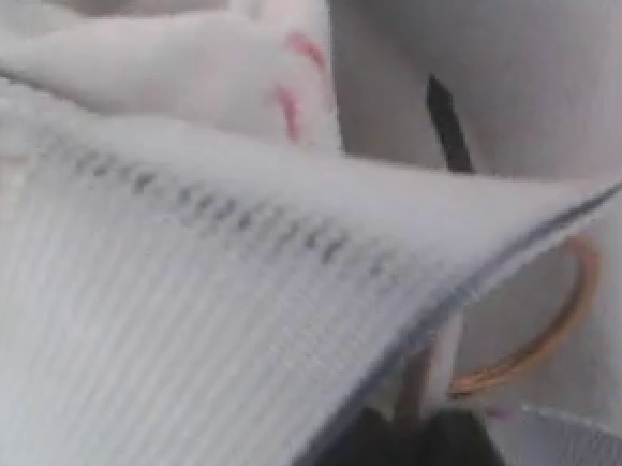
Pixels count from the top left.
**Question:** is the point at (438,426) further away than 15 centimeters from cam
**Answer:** no

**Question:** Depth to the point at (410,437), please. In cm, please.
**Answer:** 10.9 centimeters

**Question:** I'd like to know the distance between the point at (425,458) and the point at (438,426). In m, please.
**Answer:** 0.007 meters

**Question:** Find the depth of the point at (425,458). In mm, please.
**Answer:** 104 millimeters

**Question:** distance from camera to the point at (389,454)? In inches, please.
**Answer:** 4.2 inches

